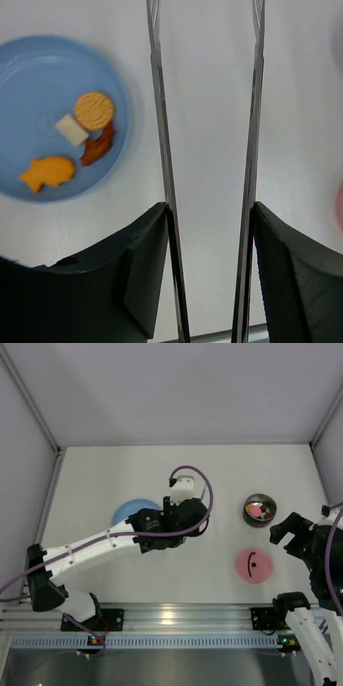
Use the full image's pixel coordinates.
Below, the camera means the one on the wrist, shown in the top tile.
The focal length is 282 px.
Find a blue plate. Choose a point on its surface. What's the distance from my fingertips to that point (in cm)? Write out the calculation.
Where the fingertips would meet: at (208, 209), depth ≈ 14.9 cm
Blue plate: at (17, 79), depth ≈ 34.3 cm
Forward = object depth − fingertip depth = 34.3 − 14.9 = 19.4 cm
Right of the fingertips ≈ -23.6 cm
Down from the fingertips ≈ -13.5 cm
Distance = √(forward² + right² + down²) = √(19.4² + (-23.6)² + (-13.5)²) = 33.4 cm
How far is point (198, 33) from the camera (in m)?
0.370
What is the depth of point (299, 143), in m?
0.376
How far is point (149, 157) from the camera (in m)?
0.359
